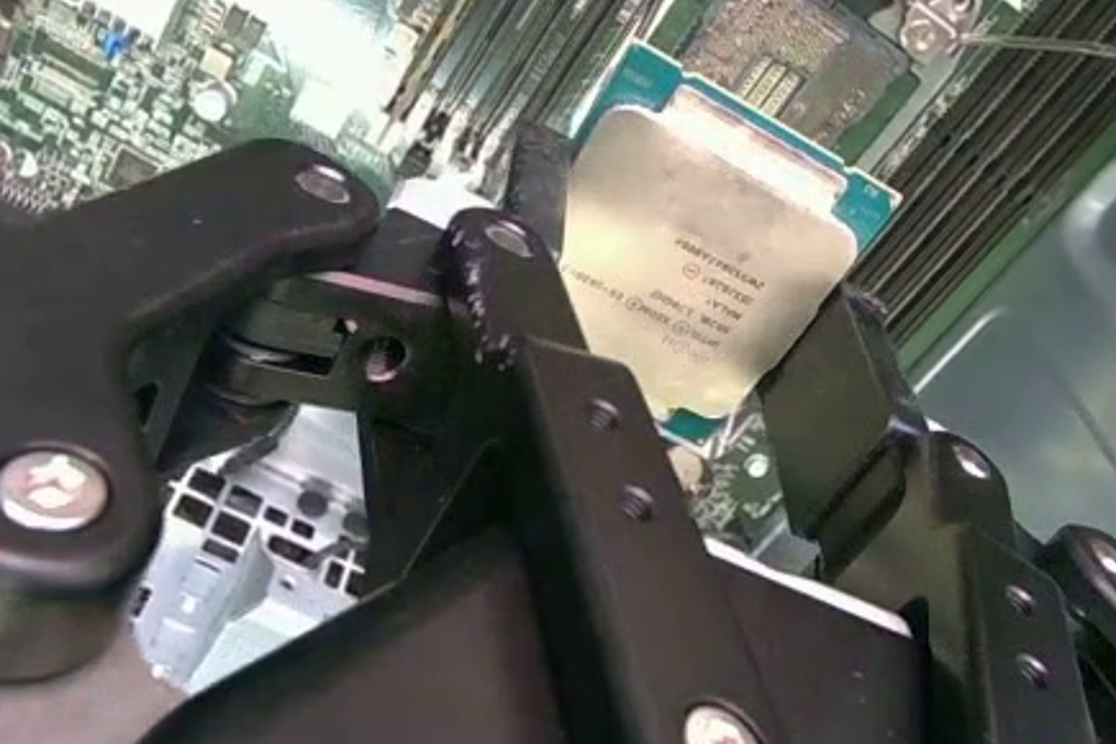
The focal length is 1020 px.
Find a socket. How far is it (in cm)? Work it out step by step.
Position in the image: (791, 29)
Edge pixels: (712, 2), (874, 107)
Span in the image = √((874 − 712)² + (107 − 2)²) = 193 px
True span ≈ 5.1 cm
Depth = focal length × true span ÷ span in the image = 1020 × 5.1 ÷ 193 = 27.0 cm
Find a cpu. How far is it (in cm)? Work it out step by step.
Position in the image: (704, 283)
Edge pixels: (568, 179), (806, 327)
Span in the image = √((806 − 568)² + (327 − 179)²) = 280 px
True span ≈ 4.1 cm
Depth = focal length × true span ÷ span in the image = 1020 × 4.1 ÷ 280 = 14.9 cm
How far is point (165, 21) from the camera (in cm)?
24.9
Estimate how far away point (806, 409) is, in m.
0.145
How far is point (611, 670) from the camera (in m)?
0.063
